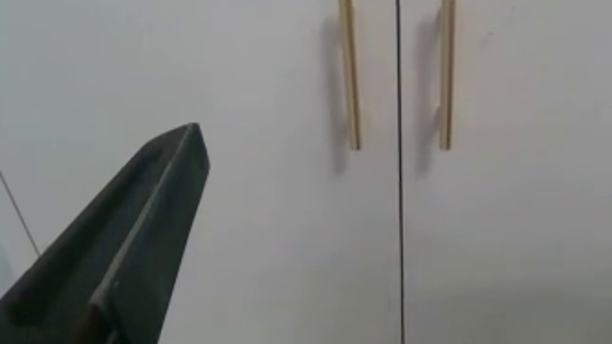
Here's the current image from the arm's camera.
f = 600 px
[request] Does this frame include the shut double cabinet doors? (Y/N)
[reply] Y
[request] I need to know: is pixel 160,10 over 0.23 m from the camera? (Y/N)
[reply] Y
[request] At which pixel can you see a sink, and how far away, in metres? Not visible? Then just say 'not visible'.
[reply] not visible
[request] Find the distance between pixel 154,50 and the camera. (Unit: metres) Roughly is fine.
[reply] The photo places pixel 154,50 at a depth of 0.56 m.
